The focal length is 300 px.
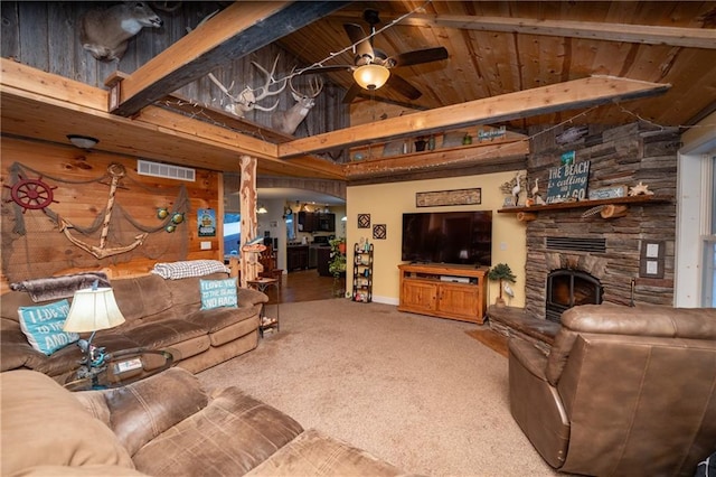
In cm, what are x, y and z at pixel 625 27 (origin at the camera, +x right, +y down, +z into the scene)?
(177, -139, 197)

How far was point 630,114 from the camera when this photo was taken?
2.97 m

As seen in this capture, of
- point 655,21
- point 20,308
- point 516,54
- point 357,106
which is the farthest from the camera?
point 357,106

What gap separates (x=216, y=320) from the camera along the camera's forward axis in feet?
10.2

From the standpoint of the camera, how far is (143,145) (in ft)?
11.7

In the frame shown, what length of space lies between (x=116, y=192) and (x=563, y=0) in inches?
199

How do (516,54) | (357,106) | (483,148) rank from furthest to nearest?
1. (357,106)
2. (483,148)
3. (516,54)

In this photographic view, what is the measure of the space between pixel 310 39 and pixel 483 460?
4.97 m

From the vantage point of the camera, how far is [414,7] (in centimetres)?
264

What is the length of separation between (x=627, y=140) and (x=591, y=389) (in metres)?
2.91

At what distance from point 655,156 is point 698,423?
256 cm

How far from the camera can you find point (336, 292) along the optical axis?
262 inches

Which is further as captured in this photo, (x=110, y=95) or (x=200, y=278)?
(x=200, y=278)

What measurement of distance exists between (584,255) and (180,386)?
4.21m

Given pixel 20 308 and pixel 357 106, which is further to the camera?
pixel 357 106

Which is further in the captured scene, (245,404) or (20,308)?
(20,308)

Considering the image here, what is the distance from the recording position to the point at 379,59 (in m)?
2.60

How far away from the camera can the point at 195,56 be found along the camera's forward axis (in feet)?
5.98

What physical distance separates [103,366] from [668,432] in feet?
10.8

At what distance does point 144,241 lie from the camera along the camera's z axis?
421 centimetres

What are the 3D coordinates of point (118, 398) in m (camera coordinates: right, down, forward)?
(-1.17, 0.78, 1.45)

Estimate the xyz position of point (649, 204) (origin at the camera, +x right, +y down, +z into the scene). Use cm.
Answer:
(287, -34, 292)

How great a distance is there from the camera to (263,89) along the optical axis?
4004 mm
